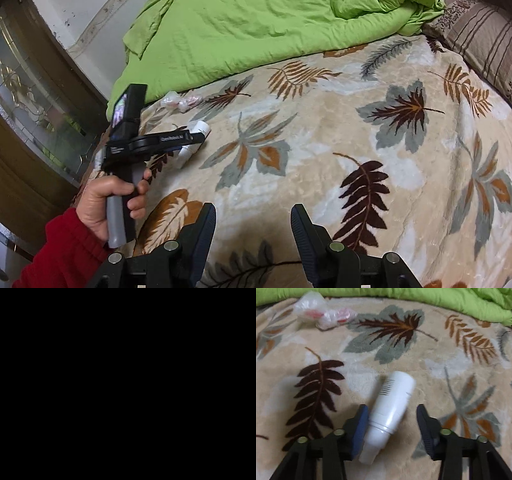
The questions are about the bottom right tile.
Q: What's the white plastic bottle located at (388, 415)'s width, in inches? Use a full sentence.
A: Width-wise, the white plastic bottle located at (388, 415) comes in at 1.0 in.
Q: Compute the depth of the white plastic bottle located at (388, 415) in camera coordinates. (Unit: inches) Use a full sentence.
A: The white plastic bottle located at (388, 415) lies at roughly 3.9 in from the camera.
